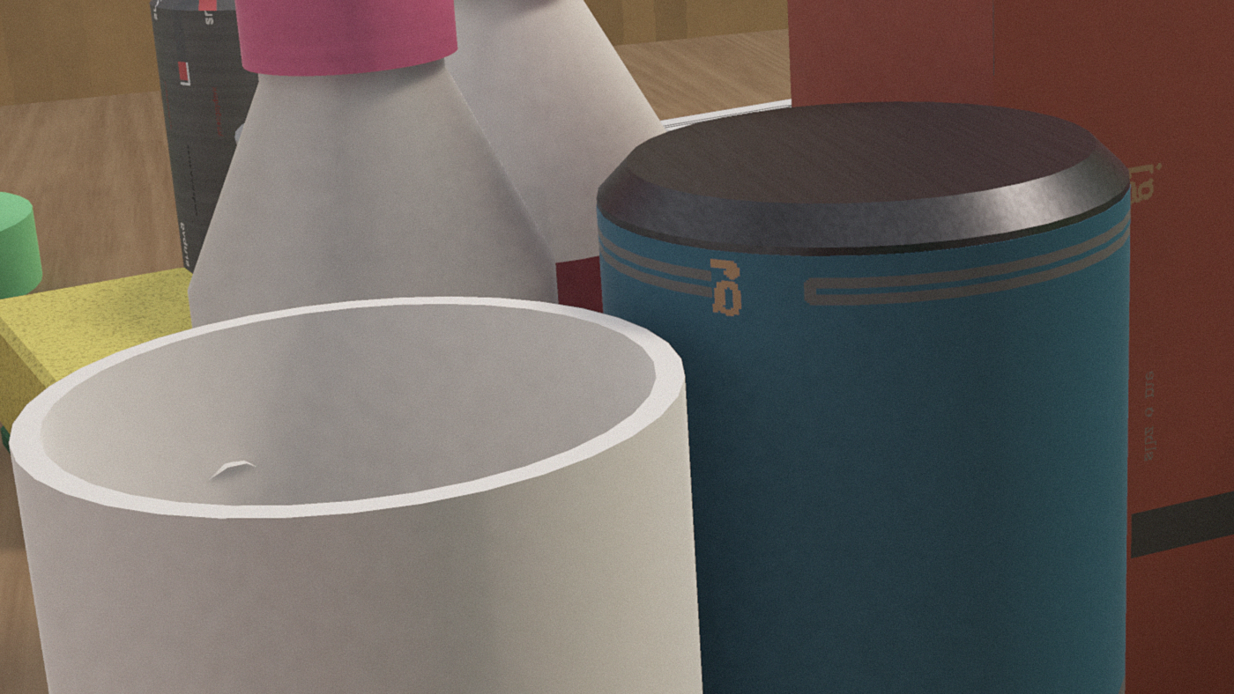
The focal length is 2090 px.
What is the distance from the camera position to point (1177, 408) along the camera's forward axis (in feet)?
1.031

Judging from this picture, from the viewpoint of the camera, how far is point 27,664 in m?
0.417

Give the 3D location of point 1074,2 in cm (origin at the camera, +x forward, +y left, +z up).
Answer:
(28.9, -6.3, 4.8)

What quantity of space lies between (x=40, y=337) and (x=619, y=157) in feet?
0.649

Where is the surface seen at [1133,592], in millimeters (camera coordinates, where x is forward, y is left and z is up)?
(320, -79, -38)

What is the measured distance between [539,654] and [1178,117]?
0.147 m

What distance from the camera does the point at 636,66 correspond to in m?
1.035

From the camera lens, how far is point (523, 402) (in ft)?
0.835

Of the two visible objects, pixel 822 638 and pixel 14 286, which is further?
pixel 14 286

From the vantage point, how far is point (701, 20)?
386.1 centimetres

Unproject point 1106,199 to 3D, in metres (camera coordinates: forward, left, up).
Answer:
(0.243, -0.057, 0.017)

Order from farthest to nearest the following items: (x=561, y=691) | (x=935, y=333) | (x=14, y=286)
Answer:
(x=14, y=286), (x=935, y=333), (x=561, y=691)

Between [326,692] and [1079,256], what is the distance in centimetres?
10.1

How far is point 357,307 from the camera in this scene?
25.5 centimetres

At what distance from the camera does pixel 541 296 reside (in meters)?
0.292

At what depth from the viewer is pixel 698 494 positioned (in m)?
0.248

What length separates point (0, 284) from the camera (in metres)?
0.677

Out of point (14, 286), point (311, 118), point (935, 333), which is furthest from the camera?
point (14, 286)

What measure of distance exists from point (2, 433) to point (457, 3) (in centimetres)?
23.7

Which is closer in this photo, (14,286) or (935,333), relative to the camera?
(935,333)

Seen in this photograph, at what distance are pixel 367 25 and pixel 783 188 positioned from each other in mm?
67

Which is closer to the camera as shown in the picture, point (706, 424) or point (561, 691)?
point (561, 691)

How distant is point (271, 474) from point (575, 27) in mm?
134
